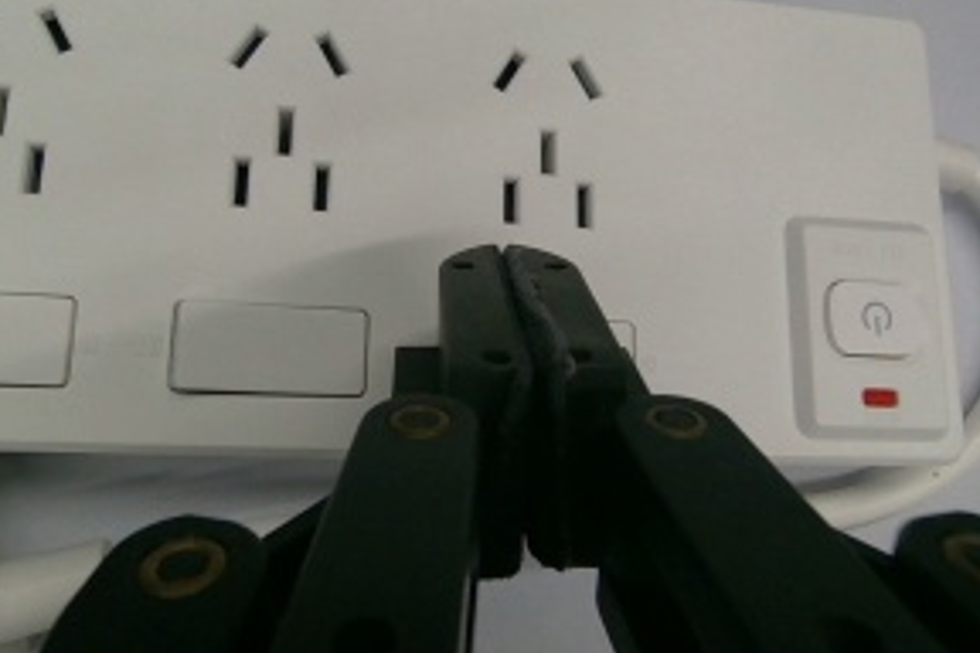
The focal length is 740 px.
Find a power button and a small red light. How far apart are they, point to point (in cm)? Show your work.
Power button: at (876, 317), depth ≈ 12.7 cm
Small red light: at (879, 396), depth ≈ 12.5 cm
Offset across the image ≈ 1.3 cm
Depth offset = 12.7 - 12.5 = 0.2 cm
Straight-line distance = √(offset across the image² + depth offset²) = √(1.3² + 0.2²) = 1.3 cm
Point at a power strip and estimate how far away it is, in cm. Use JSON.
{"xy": [131, 158], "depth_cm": 11.5}
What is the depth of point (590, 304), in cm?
8.8
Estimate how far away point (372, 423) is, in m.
0.07
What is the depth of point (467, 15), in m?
0.13
